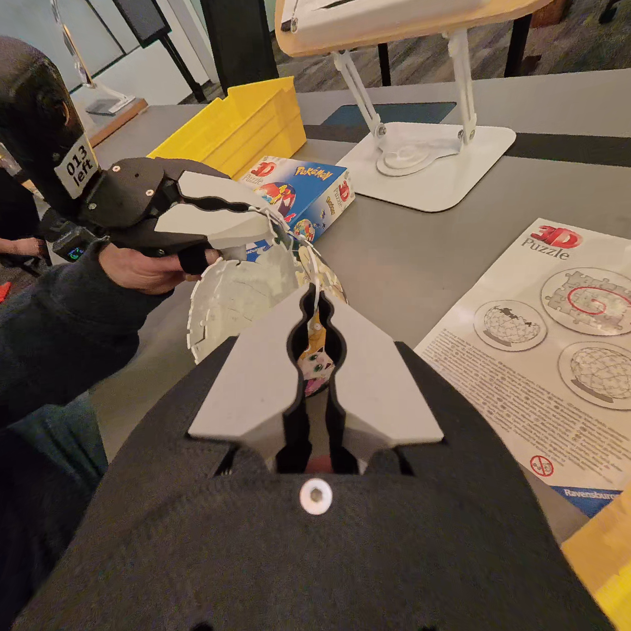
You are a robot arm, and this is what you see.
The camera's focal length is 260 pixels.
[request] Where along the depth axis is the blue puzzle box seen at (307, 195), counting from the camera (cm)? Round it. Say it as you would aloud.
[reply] Thirty-five centimetres.
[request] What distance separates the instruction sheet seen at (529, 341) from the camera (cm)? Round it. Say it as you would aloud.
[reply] Twenty-one centimetres.
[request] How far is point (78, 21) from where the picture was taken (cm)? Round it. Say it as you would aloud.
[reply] Three hundred thirty-one centimetres.
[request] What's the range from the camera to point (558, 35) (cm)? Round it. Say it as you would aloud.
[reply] One hundred sixty-five centimetres.
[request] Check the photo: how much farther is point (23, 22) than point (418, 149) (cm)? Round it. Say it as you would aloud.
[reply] Two hundred sixty-eight centimetres.
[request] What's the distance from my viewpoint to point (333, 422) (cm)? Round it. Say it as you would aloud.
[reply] Seven centimetres.
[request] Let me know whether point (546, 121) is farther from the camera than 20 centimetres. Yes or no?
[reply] Yes.
